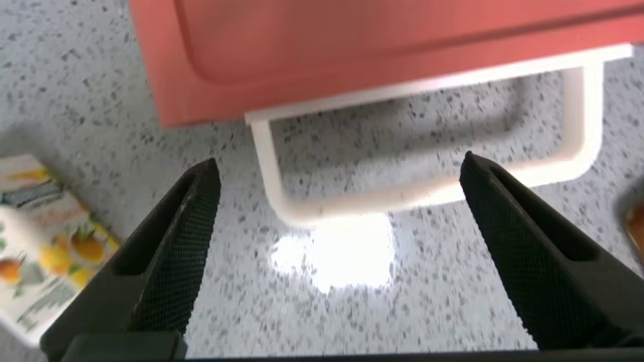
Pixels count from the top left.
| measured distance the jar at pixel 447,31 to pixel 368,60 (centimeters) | not in the image |
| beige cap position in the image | not in frame |
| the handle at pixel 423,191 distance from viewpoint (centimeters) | 14.3 |
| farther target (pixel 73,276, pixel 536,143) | pixel 536,143 |
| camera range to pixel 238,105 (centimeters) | 9.7 |
